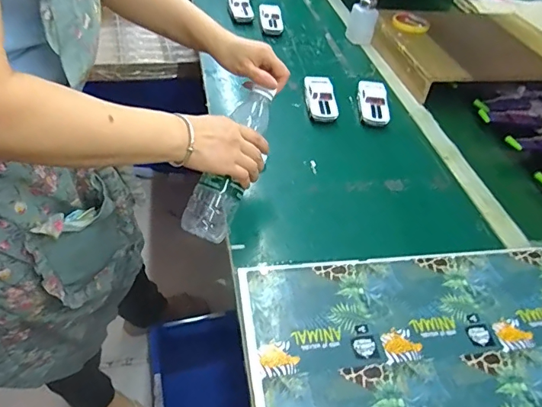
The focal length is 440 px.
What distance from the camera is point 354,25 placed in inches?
42.98

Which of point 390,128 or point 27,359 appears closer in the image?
point 27,359

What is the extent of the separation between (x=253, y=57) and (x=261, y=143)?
0.126 metres

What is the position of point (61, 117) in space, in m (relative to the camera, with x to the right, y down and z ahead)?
(-0.169, -0.069, 0.356)

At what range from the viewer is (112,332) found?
1.243m

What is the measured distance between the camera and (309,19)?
3.941ft

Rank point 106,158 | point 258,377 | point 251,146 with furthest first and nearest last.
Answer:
point 251,146, point 258,377, point 106,158

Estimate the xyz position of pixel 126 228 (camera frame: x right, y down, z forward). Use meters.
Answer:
(-0.227, 0.040, 0.687)

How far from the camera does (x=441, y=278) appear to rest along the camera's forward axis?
584 millimetres

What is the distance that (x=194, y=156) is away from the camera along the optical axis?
508 mm

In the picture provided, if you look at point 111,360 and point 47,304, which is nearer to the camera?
point 47,304

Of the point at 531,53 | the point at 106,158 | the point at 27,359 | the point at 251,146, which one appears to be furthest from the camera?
the point at 531,53

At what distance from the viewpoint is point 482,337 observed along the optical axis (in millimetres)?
524

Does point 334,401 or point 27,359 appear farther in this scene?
point 27,359

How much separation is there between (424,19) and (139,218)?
1.024m

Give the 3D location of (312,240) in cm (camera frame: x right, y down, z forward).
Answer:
(5.8, 5.1, 61.2)

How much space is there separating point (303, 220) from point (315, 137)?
0.722 ft

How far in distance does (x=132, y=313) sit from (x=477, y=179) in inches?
37.63

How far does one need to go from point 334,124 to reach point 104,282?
0.495 m

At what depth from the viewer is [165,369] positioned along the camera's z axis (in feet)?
3.900

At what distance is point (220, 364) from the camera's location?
117.8 centimetres

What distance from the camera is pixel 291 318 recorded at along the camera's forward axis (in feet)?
1.712

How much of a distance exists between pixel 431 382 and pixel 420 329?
6.5cm
